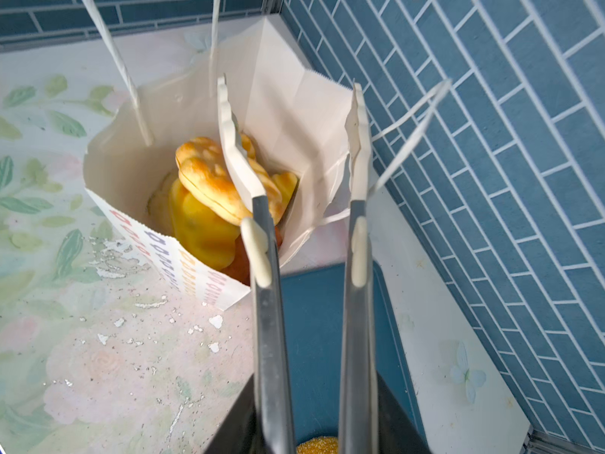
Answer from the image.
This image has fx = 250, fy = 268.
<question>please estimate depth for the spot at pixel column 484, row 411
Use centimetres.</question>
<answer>53.9 cm</answer>
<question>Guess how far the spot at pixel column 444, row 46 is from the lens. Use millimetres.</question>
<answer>415 mm</answer>
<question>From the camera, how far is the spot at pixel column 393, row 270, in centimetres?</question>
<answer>55.1 cm</answer>
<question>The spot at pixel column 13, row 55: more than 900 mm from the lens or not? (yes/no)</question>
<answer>no</answer>
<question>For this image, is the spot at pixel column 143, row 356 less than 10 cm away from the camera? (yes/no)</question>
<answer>no</answer>
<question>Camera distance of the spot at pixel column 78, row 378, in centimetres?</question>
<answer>32.9 cm</answer>
